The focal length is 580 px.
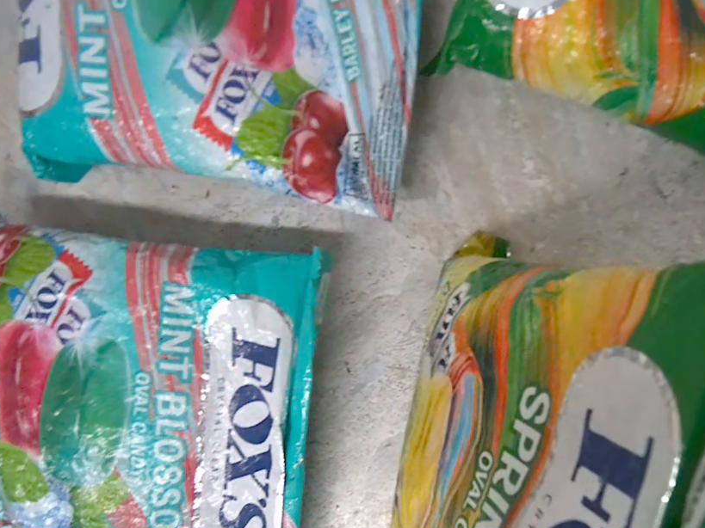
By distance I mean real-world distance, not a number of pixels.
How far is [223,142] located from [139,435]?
10.1 cm

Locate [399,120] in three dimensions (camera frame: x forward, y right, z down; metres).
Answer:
(0.204, 0.017, -0.043)

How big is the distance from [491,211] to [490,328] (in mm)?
93

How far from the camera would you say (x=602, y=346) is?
0.259 ft

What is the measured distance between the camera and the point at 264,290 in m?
0.216

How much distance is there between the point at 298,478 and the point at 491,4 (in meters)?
0.162

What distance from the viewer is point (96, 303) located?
0.752 feet

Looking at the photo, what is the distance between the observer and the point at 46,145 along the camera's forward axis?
0.238 metres

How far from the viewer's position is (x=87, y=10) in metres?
0.223

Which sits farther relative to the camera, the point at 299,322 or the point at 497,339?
the point at 299,322

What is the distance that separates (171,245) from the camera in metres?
0.233

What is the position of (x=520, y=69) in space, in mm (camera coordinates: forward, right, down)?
(187, 54, -57)

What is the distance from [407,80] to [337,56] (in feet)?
0.090

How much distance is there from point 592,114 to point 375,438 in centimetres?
13.8

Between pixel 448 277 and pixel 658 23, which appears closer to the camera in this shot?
pixel 658 23

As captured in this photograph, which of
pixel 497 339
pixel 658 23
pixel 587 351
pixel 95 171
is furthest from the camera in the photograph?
pixel 95 171

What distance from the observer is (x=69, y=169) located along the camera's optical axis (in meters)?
0.255

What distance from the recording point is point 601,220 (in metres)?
0.197

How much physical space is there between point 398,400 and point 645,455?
0.163 meters

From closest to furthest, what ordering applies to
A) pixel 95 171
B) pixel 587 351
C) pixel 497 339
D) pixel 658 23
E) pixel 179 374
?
pixel 587 351 → pixel 497 339 → pixel 658 23 → pixel 179 374 → pixel 95 171

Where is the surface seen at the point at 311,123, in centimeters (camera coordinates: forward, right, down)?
(21.1, -1.1, -4.2)

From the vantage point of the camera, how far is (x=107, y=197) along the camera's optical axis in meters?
0.267
